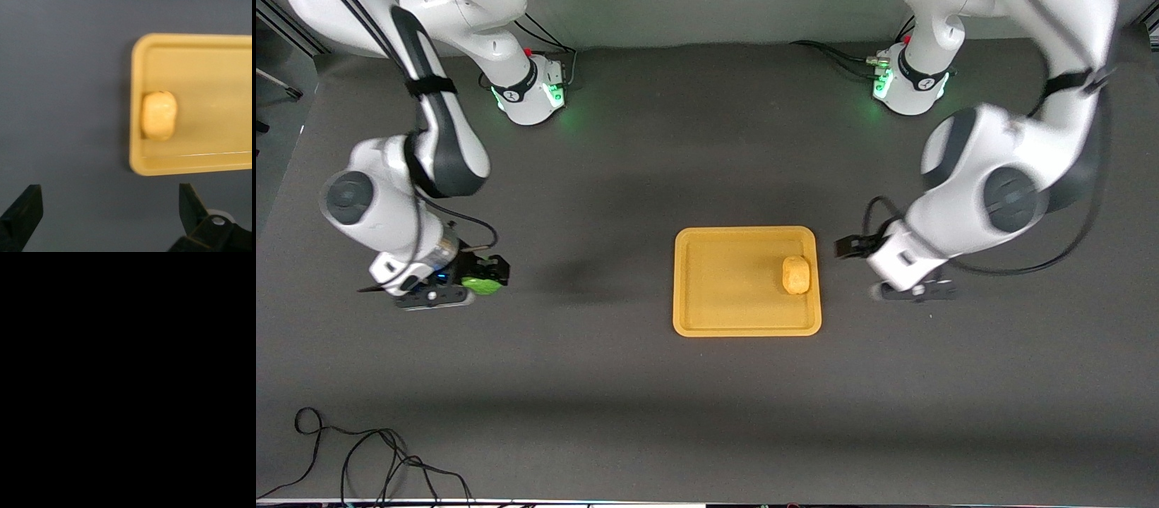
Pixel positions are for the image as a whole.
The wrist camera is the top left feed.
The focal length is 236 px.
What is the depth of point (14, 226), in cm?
11.5
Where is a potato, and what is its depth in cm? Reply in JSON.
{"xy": [159, 114], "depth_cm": 39.1}
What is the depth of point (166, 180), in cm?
49.8
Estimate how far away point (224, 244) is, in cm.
9.1
